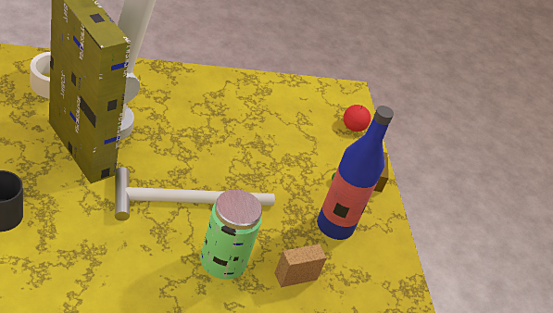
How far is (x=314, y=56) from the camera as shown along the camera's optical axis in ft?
9.621

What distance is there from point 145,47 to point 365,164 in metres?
1.613

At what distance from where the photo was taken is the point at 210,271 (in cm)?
131.2

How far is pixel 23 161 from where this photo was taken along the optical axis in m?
1.407

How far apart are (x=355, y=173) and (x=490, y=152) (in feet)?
5.152

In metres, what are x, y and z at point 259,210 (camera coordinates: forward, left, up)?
(1.248, 0.028, -0.090)

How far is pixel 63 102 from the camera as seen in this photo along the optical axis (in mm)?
1391

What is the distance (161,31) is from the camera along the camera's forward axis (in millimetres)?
2826

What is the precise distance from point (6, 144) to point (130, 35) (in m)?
0.331

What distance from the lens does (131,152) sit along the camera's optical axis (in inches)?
58.52

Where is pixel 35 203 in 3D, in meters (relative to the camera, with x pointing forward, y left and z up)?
(1.345, 0.435, -0.085)

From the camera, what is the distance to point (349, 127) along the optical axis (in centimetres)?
166.3

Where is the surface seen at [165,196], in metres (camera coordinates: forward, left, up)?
(1.399, 0.208, -0.075)

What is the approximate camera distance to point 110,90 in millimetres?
1263

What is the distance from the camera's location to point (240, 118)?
1.632 meters
